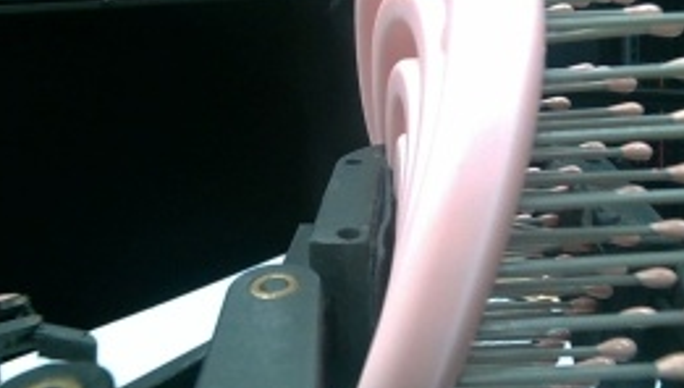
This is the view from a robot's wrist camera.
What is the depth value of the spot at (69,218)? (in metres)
1.210 m.
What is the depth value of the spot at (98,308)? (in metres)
1.279 m.
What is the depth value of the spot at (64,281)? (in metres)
1.231 m.
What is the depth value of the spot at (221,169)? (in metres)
1.370 m.
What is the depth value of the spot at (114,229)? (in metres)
1.263 m.
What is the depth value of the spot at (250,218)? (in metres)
1.435 m.
